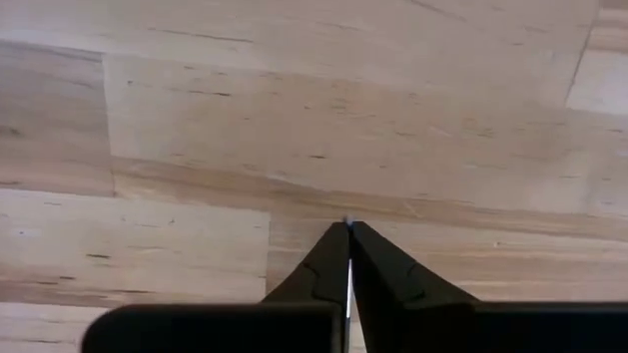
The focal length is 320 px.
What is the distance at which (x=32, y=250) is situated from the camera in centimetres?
11.4

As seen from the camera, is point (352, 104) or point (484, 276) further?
point (484, 276)

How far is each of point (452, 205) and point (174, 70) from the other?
0.10 meters

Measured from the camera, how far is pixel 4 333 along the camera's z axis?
12.5 centimetres

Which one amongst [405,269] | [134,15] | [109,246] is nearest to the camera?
[405,269]

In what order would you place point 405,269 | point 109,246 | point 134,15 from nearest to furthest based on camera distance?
point 405,269, point 134,15, point 109,246

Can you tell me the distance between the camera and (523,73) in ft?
0.31

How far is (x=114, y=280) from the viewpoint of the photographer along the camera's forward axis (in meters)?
0.12

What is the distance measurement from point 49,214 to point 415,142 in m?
0.12

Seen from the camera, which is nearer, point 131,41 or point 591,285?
point 131,41

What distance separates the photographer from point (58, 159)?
10.3cm

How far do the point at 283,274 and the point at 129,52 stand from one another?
0.283 feet

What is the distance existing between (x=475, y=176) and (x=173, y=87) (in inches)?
3.92

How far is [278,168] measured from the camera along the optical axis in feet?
0.34

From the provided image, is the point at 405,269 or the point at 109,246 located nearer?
the point at 405,269

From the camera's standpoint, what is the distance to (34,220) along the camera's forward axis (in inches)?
4.33

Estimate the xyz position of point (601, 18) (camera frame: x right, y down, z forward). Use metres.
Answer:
(0.083, -0.046, 0.090)

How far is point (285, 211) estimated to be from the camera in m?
0.11

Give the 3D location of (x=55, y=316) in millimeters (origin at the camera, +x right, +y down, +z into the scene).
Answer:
(-97, 53, 123)

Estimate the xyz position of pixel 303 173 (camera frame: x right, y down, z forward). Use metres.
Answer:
(-0.003, -0.001, 0.105)

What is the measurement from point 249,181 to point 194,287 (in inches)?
1.85

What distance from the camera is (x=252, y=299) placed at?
0.397 feet

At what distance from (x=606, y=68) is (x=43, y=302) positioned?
8.13 inches
